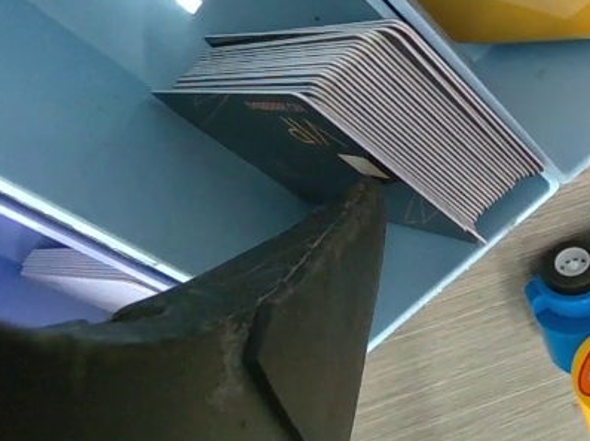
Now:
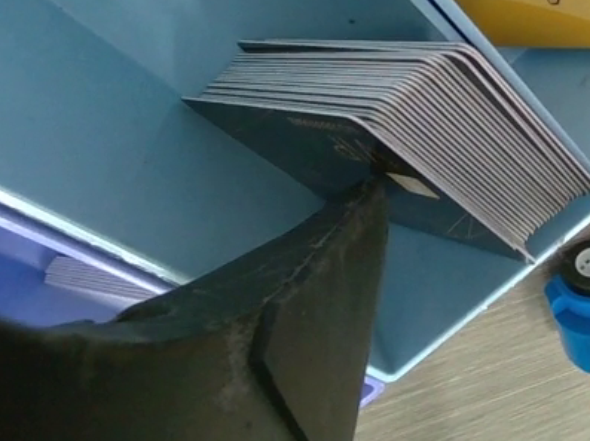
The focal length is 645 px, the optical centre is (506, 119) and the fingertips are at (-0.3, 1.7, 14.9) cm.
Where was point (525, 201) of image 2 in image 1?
[471, 181]
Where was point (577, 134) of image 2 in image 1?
[528, 120]
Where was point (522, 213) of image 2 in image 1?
[469, 193]
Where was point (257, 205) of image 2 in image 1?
[225, 194]
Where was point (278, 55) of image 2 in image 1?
[239, 47]
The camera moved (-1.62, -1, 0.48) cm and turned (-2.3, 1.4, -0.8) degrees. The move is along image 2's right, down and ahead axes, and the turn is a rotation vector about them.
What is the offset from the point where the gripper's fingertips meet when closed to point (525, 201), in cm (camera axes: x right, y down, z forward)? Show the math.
In image 1: (471, 181)
Lens distortion: small
Corrected for the turn = (471, 181) rotated by (2.3, -1.4, 0.8) degrees = (455, 154)
Disparity in x = 455 - 525 = -70 px
Pixels from centre = 455 - 506 = -51 px
Depth = (focal length * move right - pixels from centre * move ahead) / disparity = (645 * (-1.62) - (-51) * 0.48) / (-70) = (-1044.9 - (-24.48)) / (-70) = -1020.42 / (-70) = 14.6 cm
Right of the camera = (x - centre x) * depth / focal length = (525 - 506) * 14.6 / 645 = 0.4 cm
Down from the camera = (y - centre y) * depth / focal length = (201 - 119) * 14.6 / 645 = 1.9 cm
Offset = (right, down, depth) - fingertips = (0.4, 1.9, 14.6) - (-0.3, 1.7, 14.9) = (0.7, 0.2, -0.3) cm
Between the fingers? yes
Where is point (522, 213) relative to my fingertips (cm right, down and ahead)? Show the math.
In image 1: (469, 193)
Lens distortion: small
Corrected for the turn = (469, 193) rotated by (2.3, -1.4, 0.8) degrees = (452, 166)
Disparity in x = 452 - 522 = -70 px
Pixels from centre = 452 - 506 = -54 px
Depth = (focal length * move right - pixels from centre * move ahead) / disparity = (645 * (-1.62) - (-54) * 0.48) / (-70) = (-1044.9 - (-25.92)) / (-70) = -1018.98 / (-70) = 14.6 cm
Right of the camera = (x - centre x) * depth / focal length = (522 - 506) * 14.6 / 645 = 0.4 cm
Down from the camera = (y - centre y) * depth / focal length = (213 - 119) * 14.6 / 645 = 2.1 cm
Offset = (right, down, depth) - fingertips = (0.4, 2.1, 14.6) - (-0.3, 1.7, 14.9) = (0.7, 0.4, -0.3) cm
Between the fingers? yes
